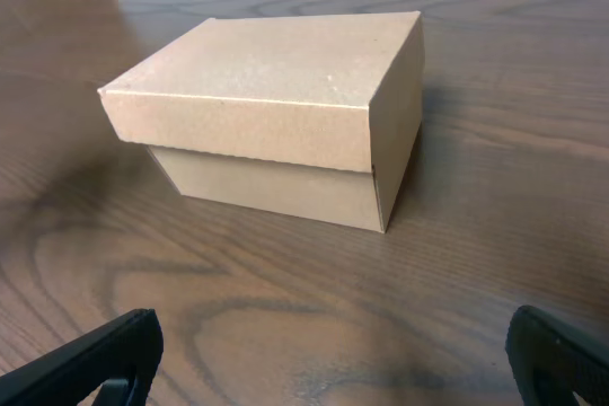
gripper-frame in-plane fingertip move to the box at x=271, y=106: left: 3.3 centimetres, then up: 3.6 centimetres
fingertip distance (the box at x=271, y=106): 13.7 centimetres
